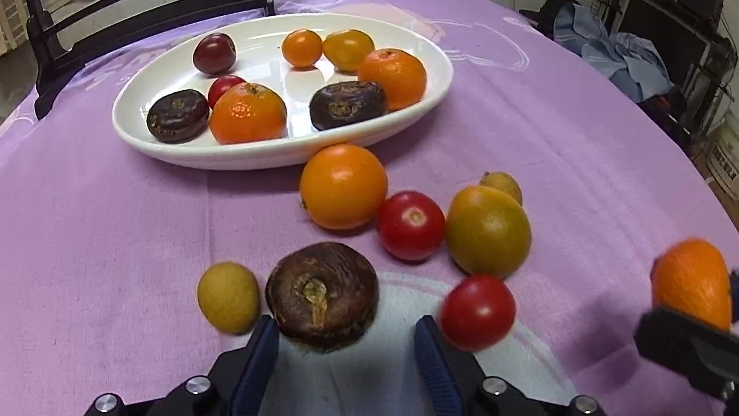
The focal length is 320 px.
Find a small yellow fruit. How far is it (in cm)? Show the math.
Location: (228, 298)
Edge pixels: (227, 261), (230, 335)
Apparent size = √((230 - 227)² + (335 - 261)²) = 74 px
Real size ≈ 2.8 cm
Depth = focal length · real size / apparent size = 320 · 2.8 / 74 = 12.1 cm
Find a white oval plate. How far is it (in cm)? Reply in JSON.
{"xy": [406, 118], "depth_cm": 15.3}
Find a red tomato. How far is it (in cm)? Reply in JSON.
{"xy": [478, 312], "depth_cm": 10.6}
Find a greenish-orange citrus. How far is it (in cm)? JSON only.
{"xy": [489, 232], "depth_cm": 12.0}
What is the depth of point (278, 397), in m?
0.109
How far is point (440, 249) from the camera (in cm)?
14.8
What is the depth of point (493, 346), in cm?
12.1
